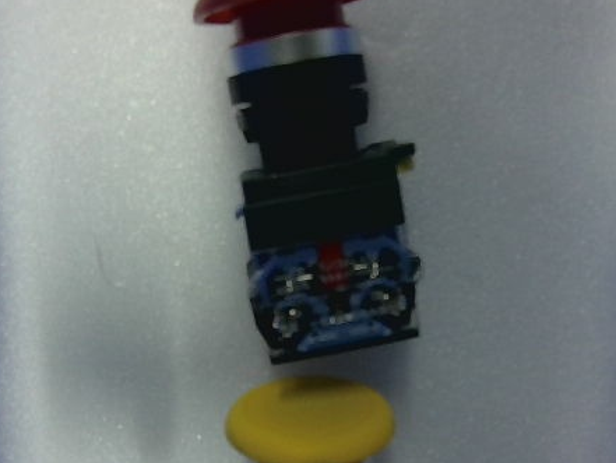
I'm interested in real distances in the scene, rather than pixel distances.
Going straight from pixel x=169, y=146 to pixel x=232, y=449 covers 3.2 inches.
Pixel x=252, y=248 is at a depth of 5.2 inches.
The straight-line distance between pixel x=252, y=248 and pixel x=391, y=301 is 1.2 inches.
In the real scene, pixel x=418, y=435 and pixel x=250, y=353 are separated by 2.0 inches, point to point.
